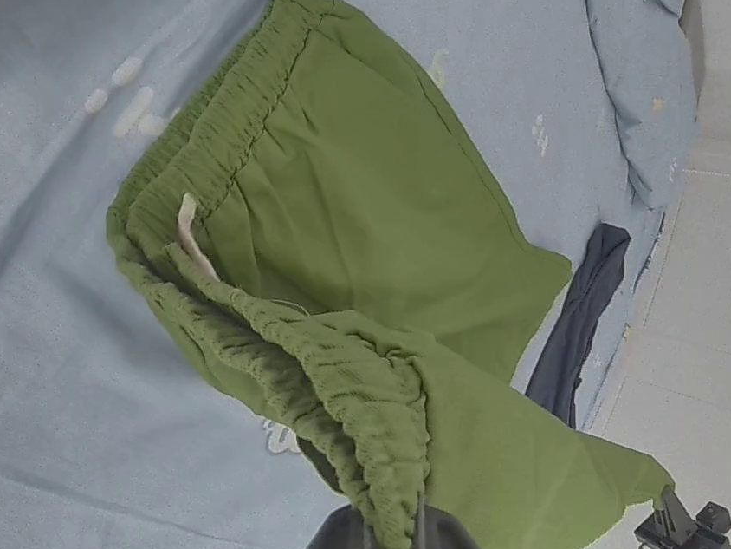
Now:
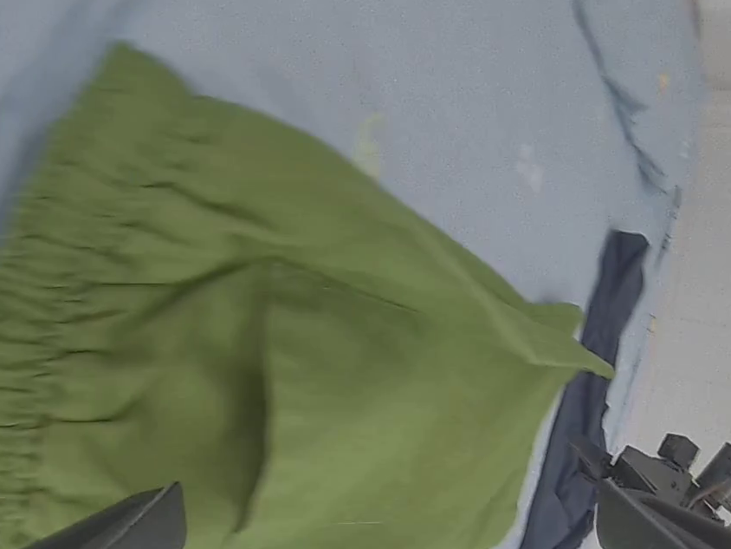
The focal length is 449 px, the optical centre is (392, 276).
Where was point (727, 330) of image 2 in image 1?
[696, 346]
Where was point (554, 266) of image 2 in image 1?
[550, 222]
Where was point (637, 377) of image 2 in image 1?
[609, 377]
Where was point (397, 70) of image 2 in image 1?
[462, 26]
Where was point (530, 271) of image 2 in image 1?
[531, 216]
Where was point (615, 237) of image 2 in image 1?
[602, 228]
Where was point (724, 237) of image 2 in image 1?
[701, 264]
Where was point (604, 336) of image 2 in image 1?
[584, 310]
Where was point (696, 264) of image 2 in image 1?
[674, 286]
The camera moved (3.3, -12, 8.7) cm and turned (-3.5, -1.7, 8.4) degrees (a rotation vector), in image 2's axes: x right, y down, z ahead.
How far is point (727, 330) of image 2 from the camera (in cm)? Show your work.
In image 1: (696, 346)
Lens distortion: too large to triangulate
Depth by eye ≈ 84.4 cm
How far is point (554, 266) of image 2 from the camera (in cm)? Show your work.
In image 1: (550, 222)
Lens distortion: small
With the camera's turn undone = (550, 222) rotated by (3.5, 1.7, -8.4) degrees = (555, 169)
Parallax in y = 169 - 266 = -97 px
Pixels from centre = 169 - 276 = -107 px
Depth = (focal length · move down - pixels from centre · move ahead) / parallax = (449 · (-12) - (-107) · 8.7) / (-97) = (-5388 - (-930.9)) / (-97) = -4457.1 / (-97) = 45.9 cm
